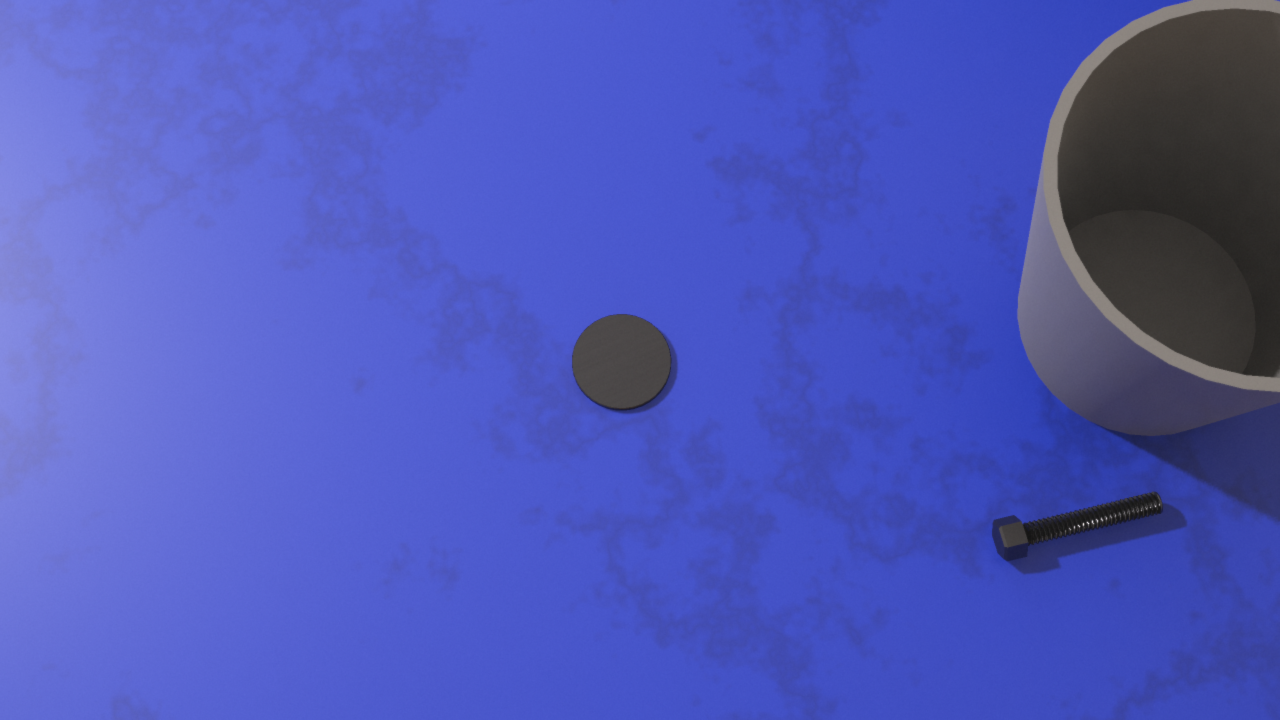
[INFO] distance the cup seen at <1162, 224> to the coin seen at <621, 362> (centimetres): 14.7
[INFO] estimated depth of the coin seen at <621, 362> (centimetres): 42.8
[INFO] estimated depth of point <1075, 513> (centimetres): 41.3
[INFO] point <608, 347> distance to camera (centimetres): 42.9
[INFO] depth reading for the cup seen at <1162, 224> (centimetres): 43.8
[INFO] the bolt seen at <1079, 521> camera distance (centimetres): 41.1
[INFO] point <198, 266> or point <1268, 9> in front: point <1268, 9>
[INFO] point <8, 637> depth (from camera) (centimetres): 40.7
